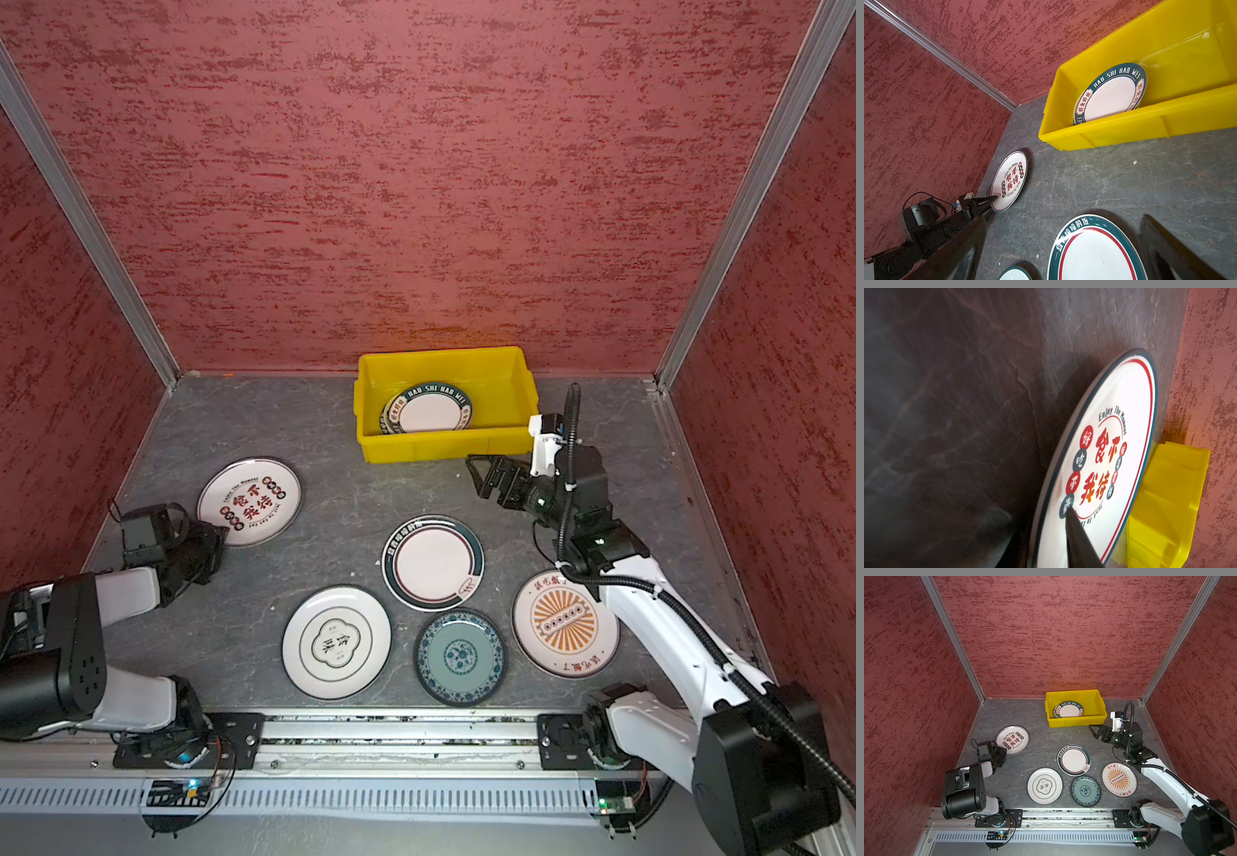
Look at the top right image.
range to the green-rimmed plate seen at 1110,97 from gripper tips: 32.7 centimeters.
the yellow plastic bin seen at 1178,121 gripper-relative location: Right 17.5 centimeters; up 0.4 centimeters; forward 15.8 centimeters.
